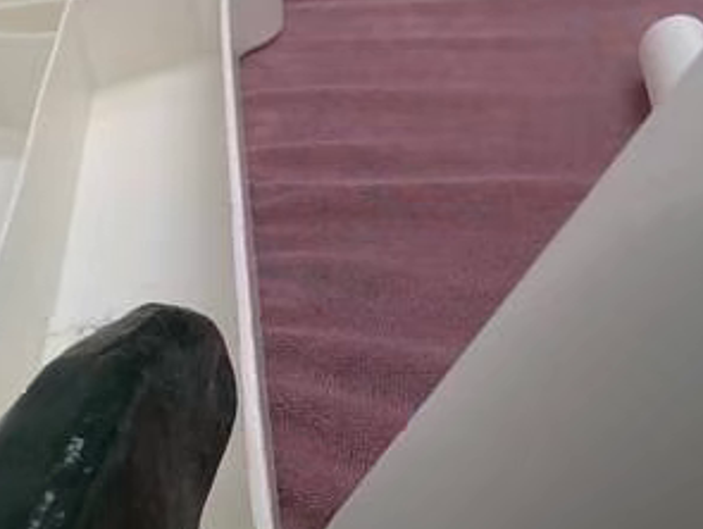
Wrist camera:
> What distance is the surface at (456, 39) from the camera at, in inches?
13.6
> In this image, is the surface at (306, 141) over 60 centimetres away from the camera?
no
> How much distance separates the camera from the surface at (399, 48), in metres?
0.340
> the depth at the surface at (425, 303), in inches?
8.1
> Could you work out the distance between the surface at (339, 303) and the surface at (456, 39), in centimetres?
16.9
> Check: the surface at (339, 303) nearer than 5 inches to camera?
no
